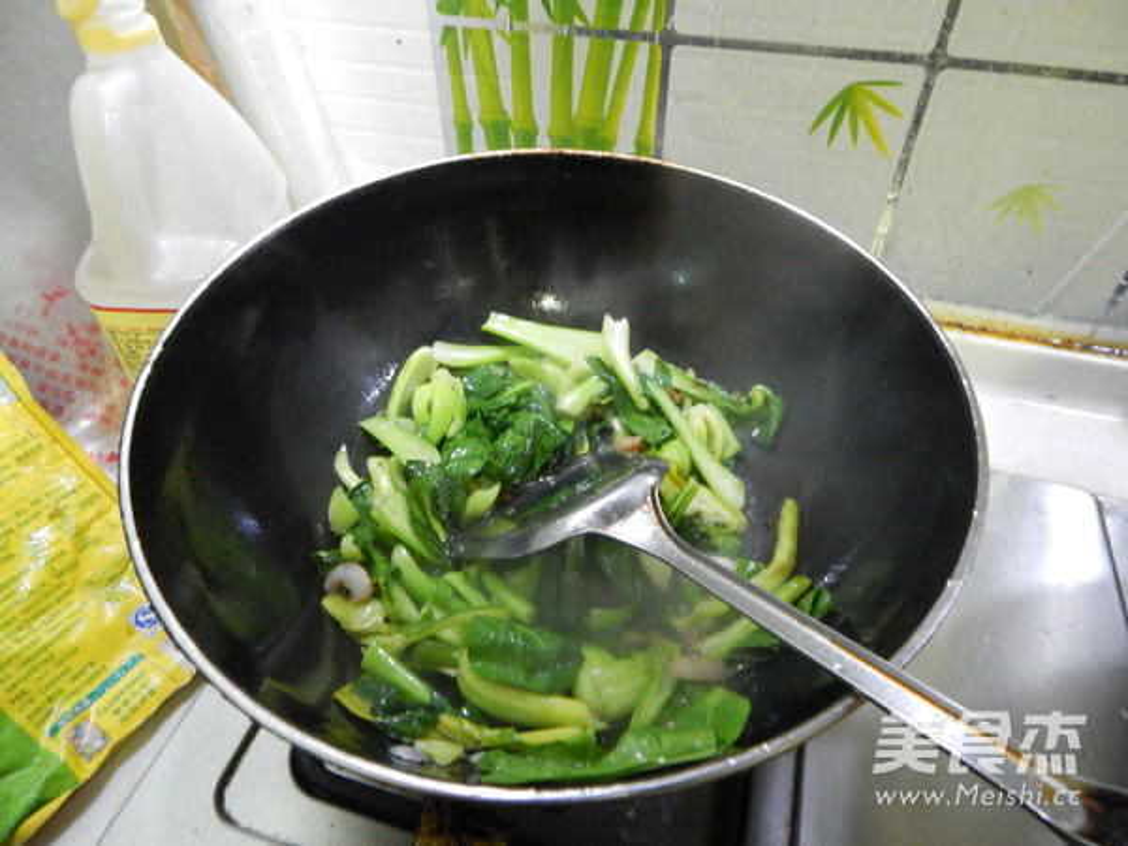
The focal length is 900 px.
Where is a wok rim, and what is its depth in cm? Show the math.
Position in the image: (600, 788)
Endpoints: (134, 563), (976, 540)
Apparent size = √((976 - 134)² + (563 - 540)²) = 842 px
True size ≈ 31.5 cm
Depth = focal length × true size / apparent size = 900 × 31.5 / 842 = 33.7 cm
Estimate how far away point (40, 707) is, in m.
0.469
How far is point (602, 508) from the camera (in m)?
0.448
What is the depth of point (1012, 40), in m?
0.485
